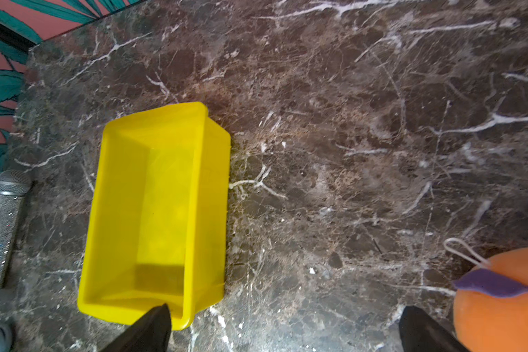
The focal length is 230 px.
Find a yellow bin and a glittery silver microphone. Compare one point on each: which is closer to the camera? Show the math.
Yellow bin: pixel (156, 236), depth ≈ 34.9 cm
Glittery silver microphone: pixel (12, 181), depth ≈ 46.4 cm
Depths: 34.9 < 46.4
Answer: yellow bin
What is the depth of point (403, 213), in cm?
24.6
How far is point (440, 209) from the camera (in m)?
0.235
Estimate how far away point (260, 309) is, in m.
0.282
